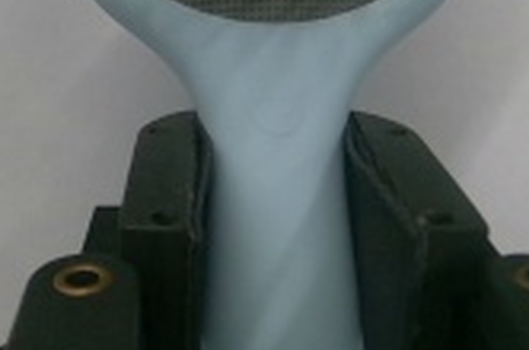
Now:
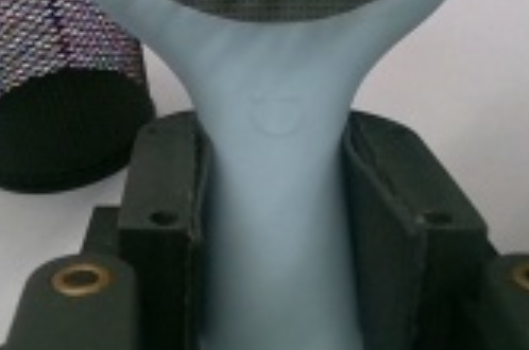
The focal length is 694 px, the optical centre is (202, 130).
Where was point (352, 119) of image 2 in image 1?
on the gripper
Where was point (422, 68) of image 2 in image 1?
out of view
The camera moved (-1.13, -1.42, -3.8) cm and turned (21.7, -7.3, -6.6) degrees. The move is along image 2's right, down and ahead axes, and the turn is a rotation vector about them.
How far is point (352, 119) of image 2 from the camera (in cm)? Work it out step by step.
Same point in image 1: it moves with the camera, so can't triangulate
Depth ~ 10.2 cm
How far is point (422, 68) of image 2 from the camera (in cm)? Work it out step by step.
Same point in image 1: out of view, so can't triangulate
Depth ~ 31.8 cm
